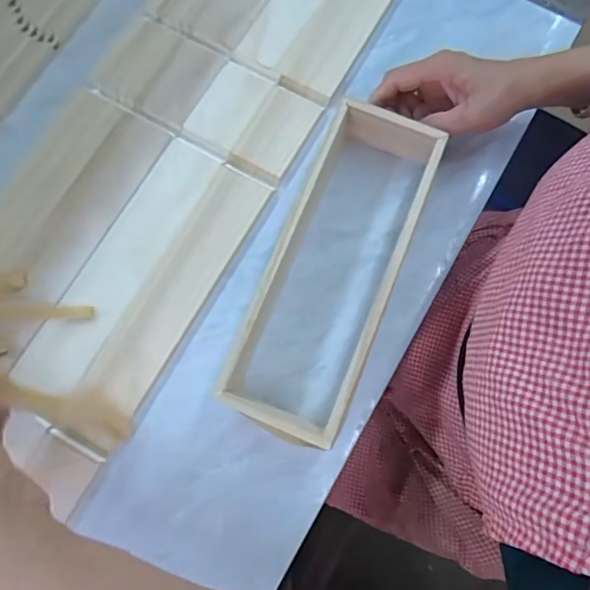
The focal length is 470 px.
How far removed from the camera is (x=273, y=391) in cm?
42.2

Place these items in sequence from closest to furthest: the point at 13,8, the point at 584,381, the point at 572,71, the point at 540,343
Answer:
the point at 584,381 < the point at 540,343 < the point at 572,71 < the point at 13,8

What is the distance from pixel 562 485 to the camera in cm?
18.2

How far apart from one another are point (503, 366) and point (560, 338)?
0.032 metres

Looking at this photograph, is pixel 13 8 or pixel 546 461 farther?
pixel 13 8

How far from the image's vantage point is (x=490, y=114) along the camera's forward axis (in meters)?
0.376

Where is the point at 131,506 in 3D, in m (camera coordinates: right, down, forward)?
(-0.134, 0.175, 0.413)

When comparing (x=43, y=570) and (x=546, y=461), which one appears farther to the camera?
(x=43, y=570)

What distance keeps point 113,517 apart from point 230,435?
11.2 cm

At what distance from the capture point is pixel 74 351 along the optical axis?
0.424m

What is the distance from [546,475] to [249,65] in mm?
451

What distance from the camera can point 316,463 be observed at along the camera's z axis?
0.408 meters

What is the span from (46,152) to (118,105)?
83 millimetres

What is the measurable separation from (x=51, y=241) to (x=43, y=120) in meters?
0.131

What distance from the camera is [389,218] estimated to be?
0.439 meters

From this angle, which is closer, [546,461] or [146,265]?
[546,461]

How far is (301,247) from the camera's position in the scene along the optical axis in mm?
441

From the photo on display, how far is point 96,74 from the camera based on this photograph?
0.483m

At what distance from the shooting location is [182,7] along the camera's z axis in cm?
49.0

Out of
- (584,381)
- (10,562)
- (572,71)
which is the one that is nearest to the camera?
(584,381)

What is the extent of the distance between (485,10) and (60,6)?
436 millimetres

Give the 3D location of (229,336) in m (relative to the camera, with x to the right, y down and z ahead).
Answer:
(-0.057, 0.037, 0.428)

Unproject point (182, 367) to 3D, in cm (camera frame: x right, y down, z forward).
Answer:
(-9.8, 6.3, 42.8)
